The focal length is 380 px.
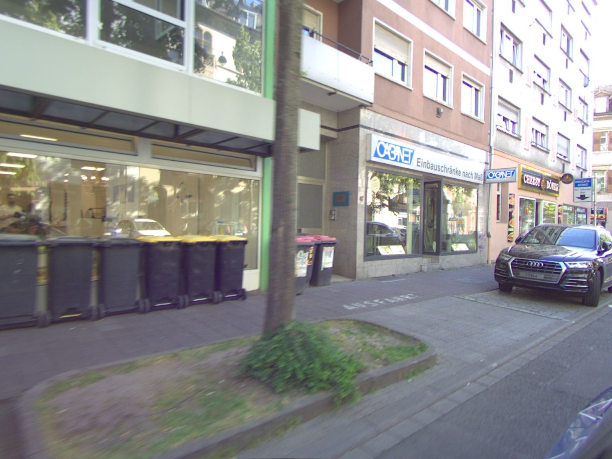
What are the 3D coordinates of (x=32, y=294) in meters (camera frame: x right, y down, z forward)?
(-3.58, 0.81, 4.79)

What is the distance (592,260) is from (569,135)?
1829 centimetres

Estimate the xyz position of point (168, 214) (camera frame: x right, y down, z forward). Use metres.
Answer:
(-3.97, -0.41, 10.75)

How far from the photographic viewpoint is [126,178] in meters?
11.5

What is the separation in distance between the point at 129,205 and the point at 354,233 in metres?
6.78

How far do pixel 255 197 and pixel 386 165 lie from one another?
423cm

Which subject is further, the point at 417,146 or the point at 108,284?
the point at 417,146

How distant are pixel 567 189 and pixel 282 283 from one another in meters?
21.4

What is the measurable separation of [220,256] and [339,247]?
4402 mm

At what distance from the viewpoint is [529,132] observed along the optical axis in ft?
58.6

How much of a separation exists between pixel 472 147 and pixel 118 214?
40.4 feet

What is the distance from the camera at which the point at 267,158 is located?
747cm

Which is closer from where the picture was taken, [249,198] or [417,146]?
[249,198]

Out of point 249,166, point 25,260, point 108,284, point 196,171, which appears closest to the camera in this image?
point 25,260

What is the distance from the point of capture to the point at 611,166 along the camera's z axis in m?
37.1

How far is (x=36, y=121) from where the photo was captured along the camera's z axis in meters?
5.40

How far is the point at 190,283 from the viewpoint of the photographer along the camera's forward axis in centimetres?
581

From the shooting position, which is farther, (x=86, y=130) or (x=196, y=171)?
(x=196, y=171)

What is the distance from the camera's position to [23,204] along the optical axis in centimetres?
1954

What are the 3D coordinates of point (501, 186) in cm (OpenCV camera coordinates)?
(830, -175, 1665)

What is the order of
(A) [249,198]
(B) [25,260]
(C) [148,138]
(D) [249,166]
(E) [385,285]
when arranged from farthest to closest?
(E) [385,285] > (A) [249,198] > (D) [249,166] > (C) [148,138] > (B) [25,260]

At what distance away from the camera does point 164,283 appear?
545 cm

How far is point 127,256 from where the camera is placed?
5137mm
